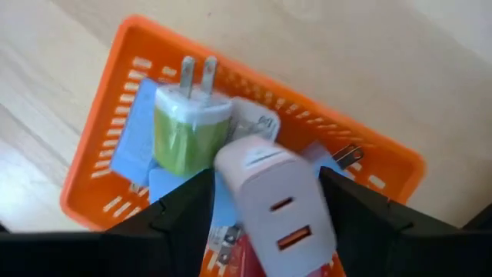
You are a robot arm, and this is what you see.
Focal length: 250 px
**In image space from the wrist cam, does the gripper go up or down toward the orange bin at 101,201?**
Down.

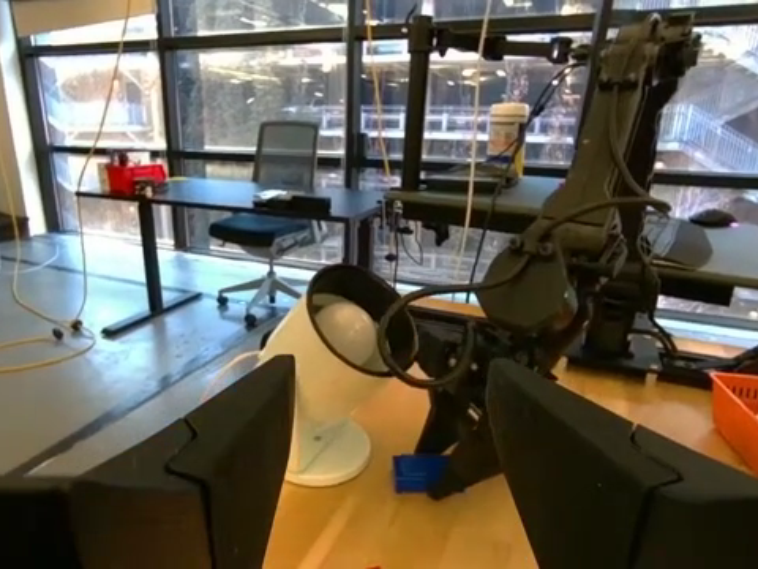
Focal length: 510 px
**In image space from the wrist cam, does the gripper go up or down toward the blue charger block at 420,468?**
Down.

